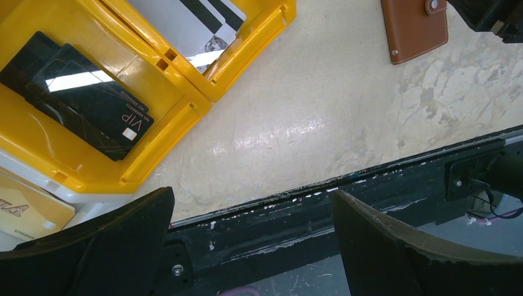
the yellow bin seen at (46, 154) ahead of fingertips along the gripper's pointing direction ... 4.6 cm
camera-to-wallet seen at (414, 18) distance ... 31.7 cm
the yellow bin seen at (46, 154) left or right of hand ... left
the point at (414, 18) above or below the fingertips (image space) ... above
